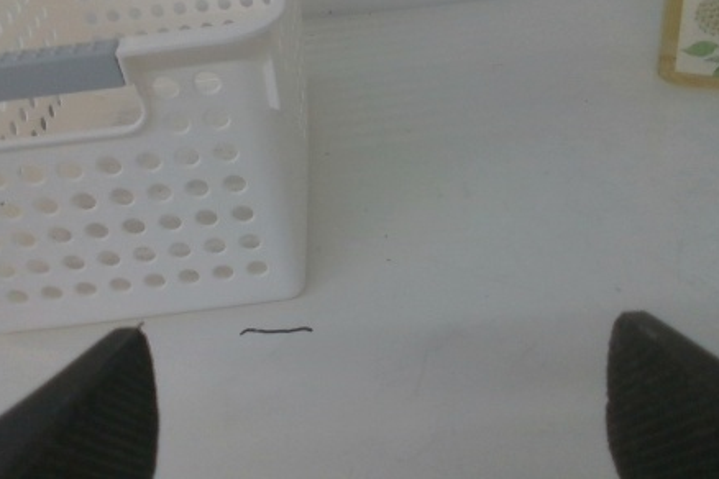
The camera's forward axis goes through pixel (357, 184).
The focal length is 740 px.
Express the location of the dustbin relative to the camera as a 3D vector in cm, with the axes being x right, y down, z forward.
-9.7, -0.5, 27.6

